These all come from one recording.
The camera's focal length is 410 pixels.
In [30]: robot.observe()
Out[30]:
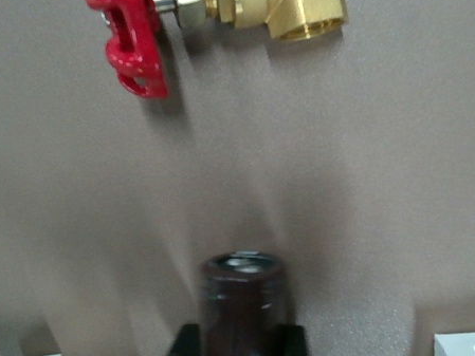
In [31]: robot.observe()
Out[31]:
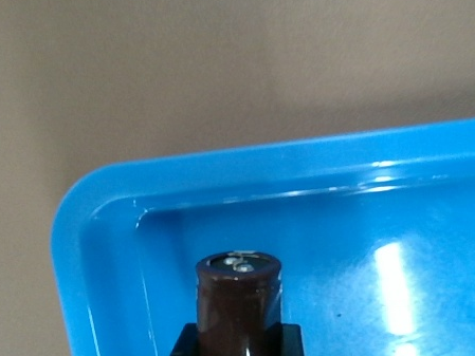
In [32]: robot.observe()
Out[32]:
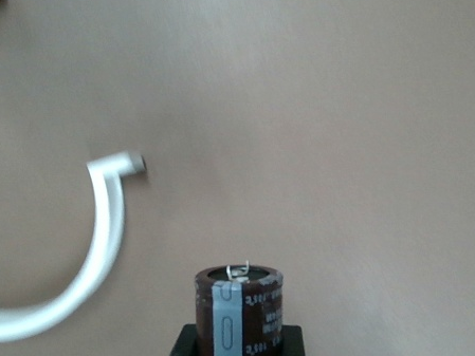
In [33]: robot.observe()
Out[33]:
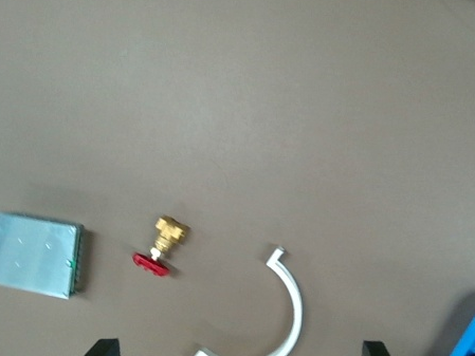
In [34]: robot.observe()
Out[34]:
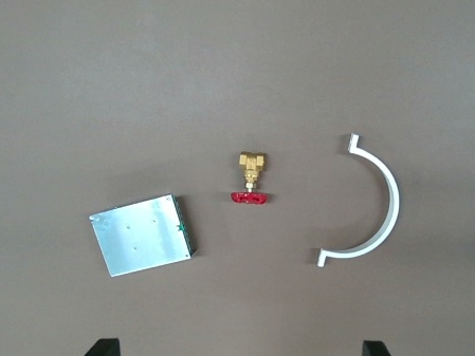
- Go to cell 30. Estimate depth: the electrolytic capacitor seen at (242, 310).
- roughly 0.130 metres
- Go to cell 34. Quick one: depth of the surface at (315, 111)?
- roughly 0.589 metres
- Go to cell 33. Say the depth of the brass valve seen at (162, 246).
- roughly 0.545 metres
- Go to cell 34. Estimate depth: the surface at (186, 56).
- roughly 0.604 metres
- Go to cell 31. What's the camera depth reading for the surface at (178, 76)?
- roughly 0.186 metres
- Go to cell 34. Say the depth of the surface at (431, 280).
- roughly 0.596 metres
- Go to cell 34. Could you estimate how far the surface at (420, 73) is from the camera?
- roughly 0.563 metres
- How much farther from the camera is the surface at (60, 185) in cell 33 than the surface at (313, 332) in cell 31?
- 0.422 metres
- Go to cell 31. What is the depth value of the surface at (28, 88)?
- roughly 0.199 metres
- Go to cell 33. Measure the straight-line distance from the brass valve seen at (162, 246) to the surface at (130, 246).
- roughly 0.063 metres
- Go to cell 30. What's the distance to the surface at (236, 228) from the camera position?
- roughly 0.156 metres
